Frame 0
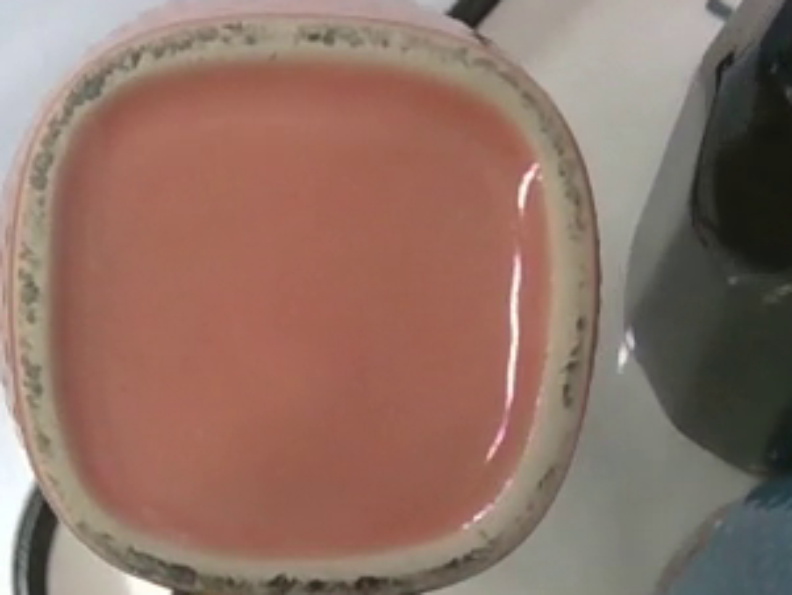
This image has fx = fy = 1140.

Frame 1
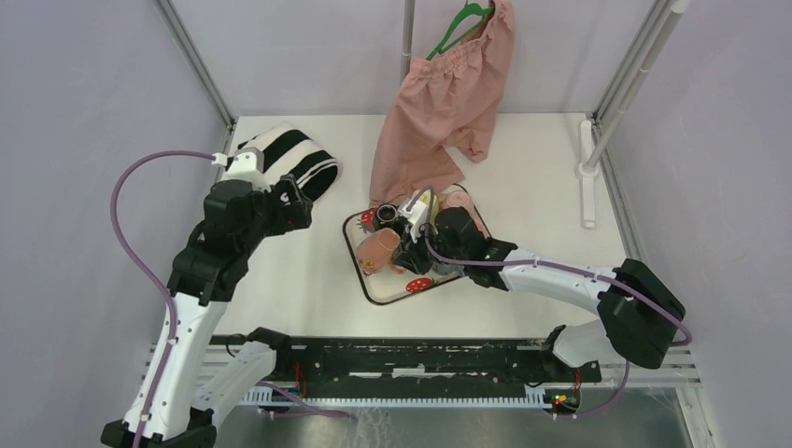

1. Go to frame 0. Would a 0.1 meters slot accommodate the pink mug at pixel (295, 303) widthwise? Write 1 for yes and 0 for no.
1
